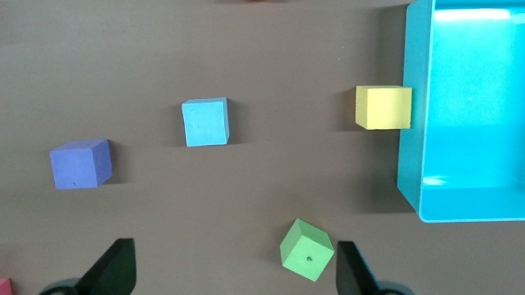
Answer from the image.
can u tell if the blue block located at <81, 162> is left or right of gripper Left, no doubt.
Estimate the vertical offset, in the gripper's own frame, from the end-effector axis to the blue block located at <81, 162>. Shift 3.6 cm down.
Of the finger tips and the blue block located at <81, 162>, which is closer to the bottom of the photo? The finger tips are nearer the bottom of the photo than the blue block located at <81, 162>.
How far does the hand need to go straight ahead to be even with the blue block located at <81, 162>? Roughly 33.4 cm ahead of the tips.
